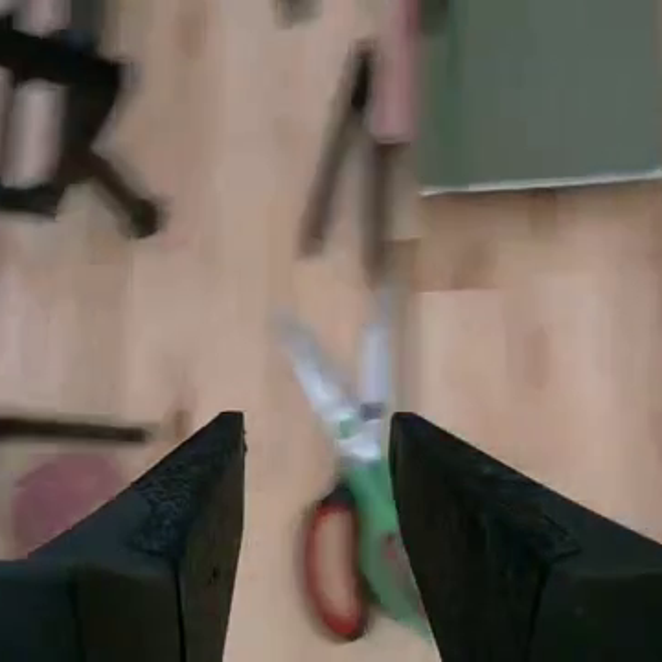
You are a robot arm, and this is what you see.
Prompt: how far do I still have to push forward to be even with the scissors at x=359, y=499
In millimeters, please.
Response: 162

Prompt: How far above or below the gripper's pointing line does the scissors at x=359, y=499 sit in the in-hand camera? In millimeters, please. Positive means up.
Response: -127

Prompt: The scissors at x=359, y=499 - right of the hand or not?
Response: yes

